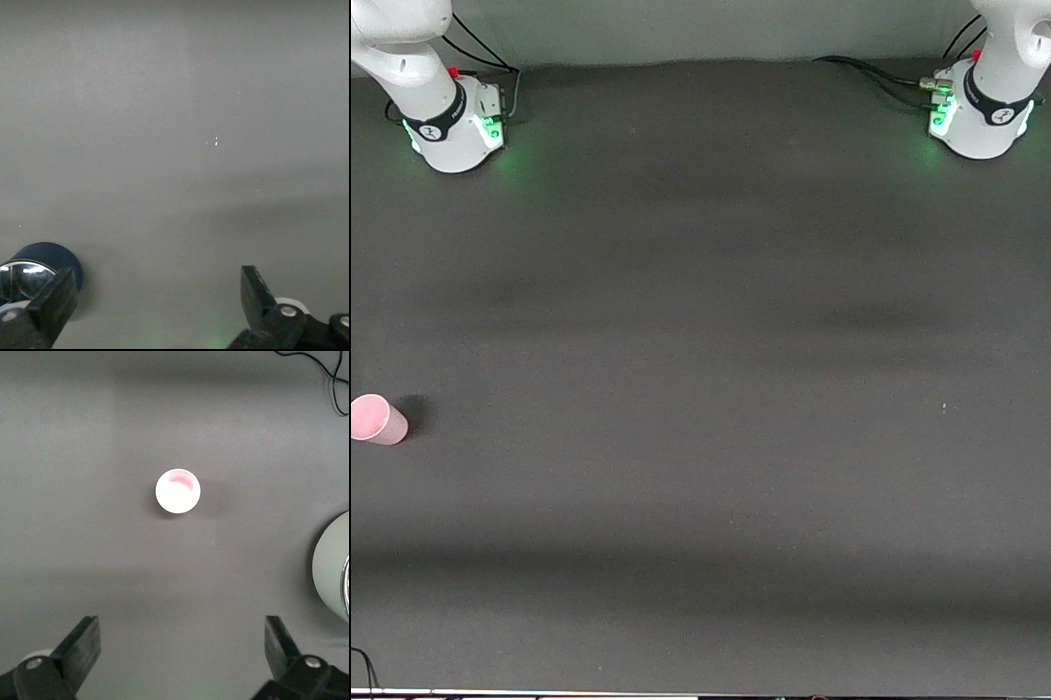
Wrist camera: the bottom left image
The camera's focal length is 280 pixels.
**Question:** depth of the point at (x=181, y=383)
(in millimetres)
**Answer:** The depth is 542 millimetres.

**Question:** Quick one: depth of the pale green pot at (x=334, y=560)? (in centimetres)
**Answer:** Estimated at 47.9 centimetres.

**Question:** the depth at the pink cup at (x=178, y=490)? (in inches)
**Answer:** Roughly 22.1 inches.

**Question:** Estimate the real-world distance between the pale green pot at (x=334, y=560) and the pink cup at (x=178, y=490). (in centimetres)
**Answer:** Roughly 31.6 centimetres in a straight line.

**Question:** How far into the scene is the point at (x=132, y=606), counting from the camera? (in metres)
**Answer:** Around 0.602 metres.

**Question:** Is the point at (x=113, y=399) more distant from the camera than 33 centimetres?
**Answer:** Yes.

